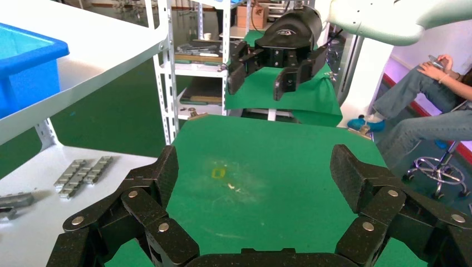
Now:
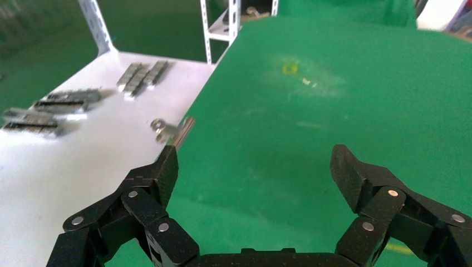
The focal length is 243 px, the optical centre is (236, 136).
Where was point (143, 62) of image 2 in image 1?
[87, 158]
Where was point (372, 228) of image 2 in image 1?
on the gripper
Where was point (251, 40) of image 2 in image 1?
[188, 142]
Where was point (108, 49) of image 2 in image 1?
[53, 143]
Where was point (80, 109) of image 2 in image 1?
[5, 217]
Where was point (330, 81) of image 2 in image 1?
[253, 185]
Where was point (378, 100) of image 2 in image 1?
[292, 204]
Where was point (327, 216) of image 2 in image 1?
out of view
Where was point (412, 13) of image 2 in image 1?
[336, 102]
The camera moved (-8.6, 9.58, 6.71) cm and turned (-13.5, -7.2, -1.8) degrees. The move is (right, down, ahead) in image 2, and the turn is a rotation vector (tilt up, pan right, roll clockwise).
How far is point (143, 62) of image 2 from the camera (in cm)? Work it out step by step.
Match in image 1: (87, 158)
Lens distortion: small
Without the rotation = (87, 158) rotated by (13.5, 7.2, 1.8) degrees = (126, 97)
Disparity in y = 97 − 62 = 35 px
Pixels from centre = 97 − 136 = -39 px
Depth = (focal length × move down − pixels from centre × move ahead) / disparity = (243 × 9.58 − (-39) × 6.71) / 35 = (2327.94 − (-261.69)) / 35 = 2589.63 / 35 = 74.0 cm
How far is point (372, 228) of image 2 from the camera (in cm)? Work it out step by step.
Match in image 1: it moves with the camera, so can't triangulate
Depth by eye ≈ 8.4 cm
